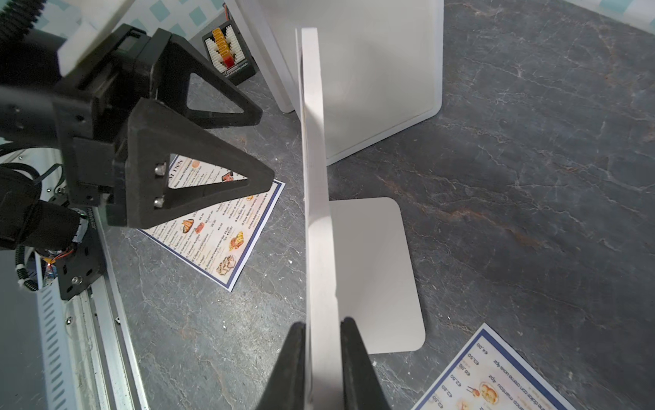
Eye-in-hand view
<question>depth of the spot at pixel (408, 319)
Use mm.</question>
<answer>268 millimetres</answer>
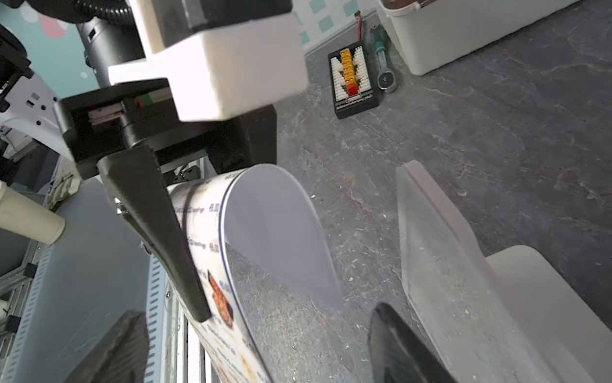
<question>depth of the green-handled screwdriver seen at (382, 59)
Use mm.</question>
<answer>556 millimetres</answer>
